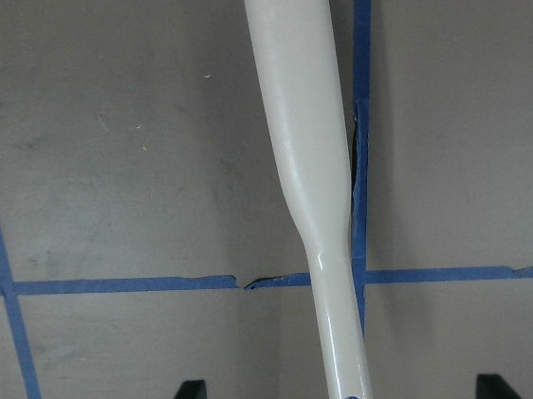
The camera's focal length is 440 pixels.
For the fingers to point right at the white brush handle at (291,30), the wrist-cam view says move up.
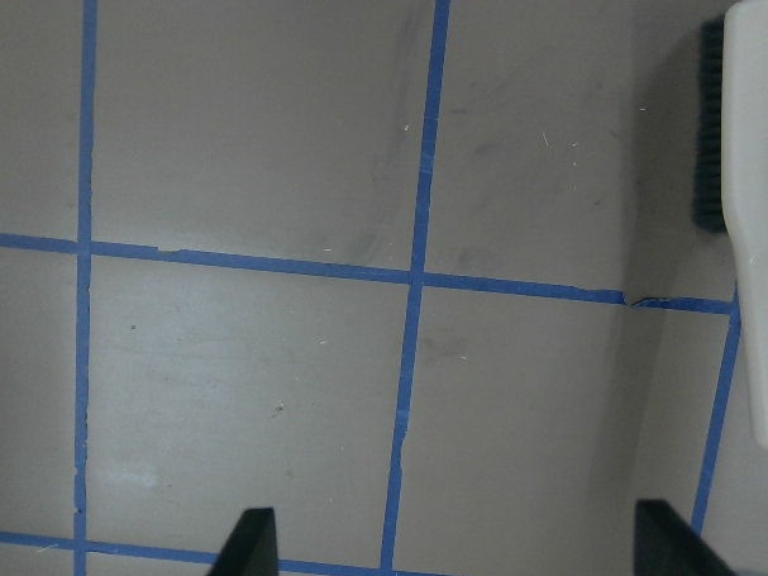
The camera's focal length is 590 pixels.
For the fingers to point right at the white brush handle at (757,24), the wrist-cam view says move up.
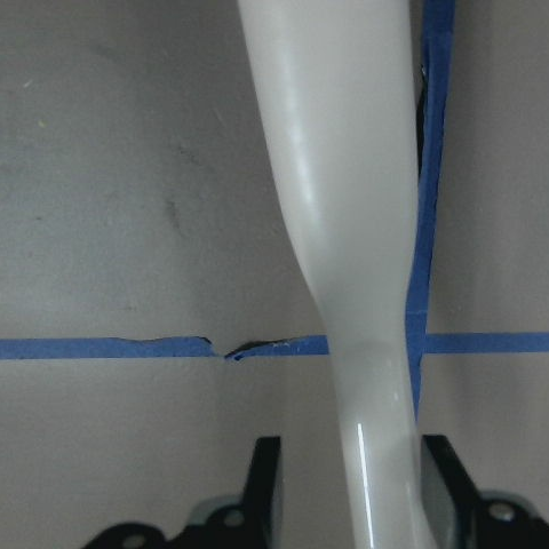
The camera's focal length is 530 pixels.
For the fingers to point right at the white brush handle at (329,60), the wrist-cam view says move up.
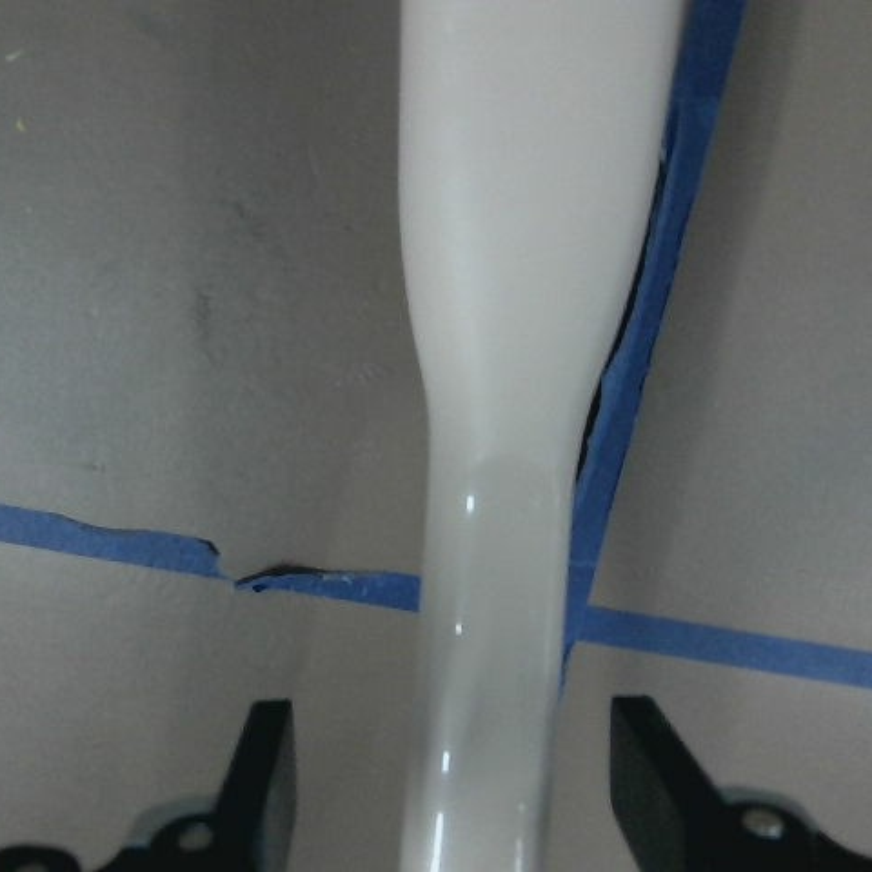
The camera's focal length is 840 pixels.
For the fingers to point right at the white brush handle at (531,99), the wrist-cam view says move up.
